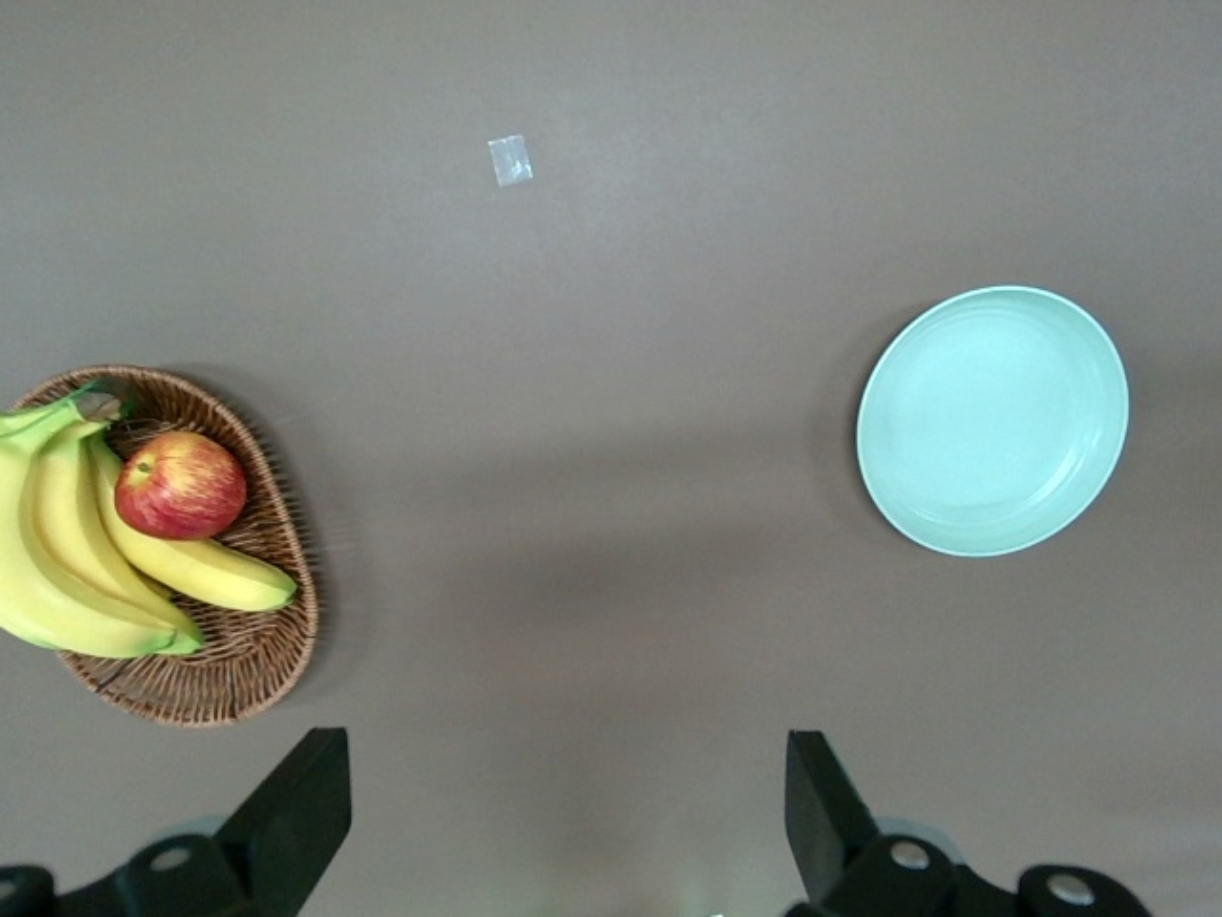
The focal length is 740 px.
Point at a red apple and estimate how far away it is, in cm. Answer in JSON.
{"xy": [180, 488], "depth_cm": 48.1}
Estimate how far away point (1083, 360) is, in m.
0.53
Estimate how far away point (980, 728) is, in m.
0.61
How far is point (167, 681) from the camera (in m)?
0.57
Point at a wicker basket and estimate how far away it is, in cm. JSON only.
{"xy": [252, 660], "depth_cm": 57.4}
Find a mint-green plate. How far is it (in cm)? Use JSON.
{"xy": [995, 402], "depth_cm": 54.4}
